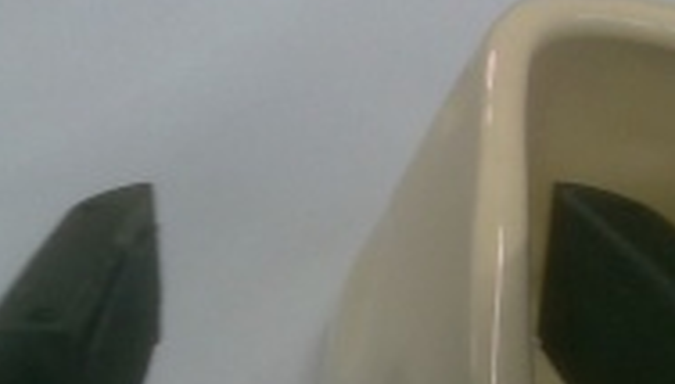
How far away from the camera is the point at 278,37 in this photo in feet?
0.787

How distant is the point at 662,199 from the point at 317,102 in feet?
0.361

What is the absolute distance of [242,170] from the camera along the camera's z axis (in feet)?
0.702

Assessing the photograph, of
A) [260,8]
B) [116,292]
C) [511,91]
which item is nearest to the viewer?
[116,292]

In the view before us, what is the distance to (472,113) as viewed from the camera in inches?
4.21

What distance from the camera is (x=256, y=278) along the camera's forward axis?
19.9 centimetres

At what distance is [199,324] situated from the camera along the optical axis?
19.0cm

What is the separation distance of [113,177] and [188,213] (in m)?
0.022

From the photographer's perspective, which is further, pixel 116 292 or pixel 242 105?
pixel 242 105

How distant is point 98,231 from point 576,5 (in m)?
0.075

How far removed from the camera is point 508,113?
0.103 m

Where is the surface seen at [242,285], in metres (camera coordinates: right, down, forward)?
(-0.025, 0.024, 0.197)

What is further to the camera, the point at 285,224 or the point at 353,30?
the point at 353,30

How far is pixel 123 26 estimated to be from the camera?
0.750 ft

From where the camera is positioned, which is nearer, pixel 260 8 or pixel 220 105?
pixel 220 105

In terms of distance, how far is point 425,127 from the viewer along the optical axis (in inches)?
9.24

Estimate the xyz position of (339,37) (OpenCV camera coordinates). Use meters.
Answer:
(0.000, -0.048, 0.245)

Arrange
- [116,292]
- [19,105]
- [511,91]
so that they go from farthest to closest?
[19,105] → [511,91] → [116,292]

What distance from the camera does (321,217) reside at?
0.212 metres

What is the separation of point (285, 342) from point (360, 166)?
0.189 feet

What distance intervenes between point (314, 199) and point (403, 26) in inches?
2.87

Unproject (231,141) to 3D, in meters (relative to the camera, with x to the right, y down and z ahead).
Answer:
(-0.030, -0.014, 0.218)

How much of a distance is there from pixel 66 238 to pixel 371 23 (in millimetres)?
180
